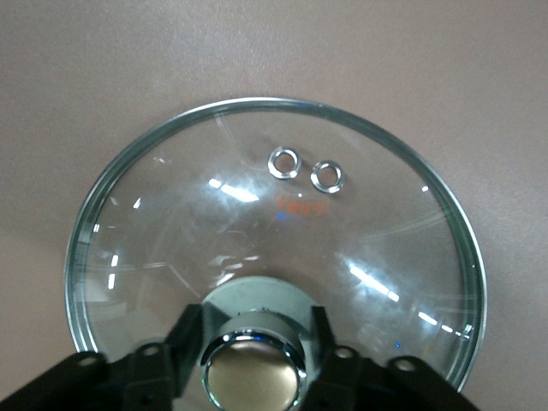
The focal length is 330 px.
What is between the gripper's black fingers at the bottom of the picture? the lid's knob
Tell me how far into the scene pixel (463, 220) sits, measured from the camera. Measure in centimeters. 18.0cm
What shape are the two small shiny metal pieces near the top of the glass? round rings
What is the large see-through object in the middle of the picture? a glass pot lid
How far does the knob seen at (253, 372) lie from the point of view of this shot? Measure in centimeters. 13.8cm
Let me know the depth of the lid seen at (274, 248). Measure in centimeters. 18.9cm
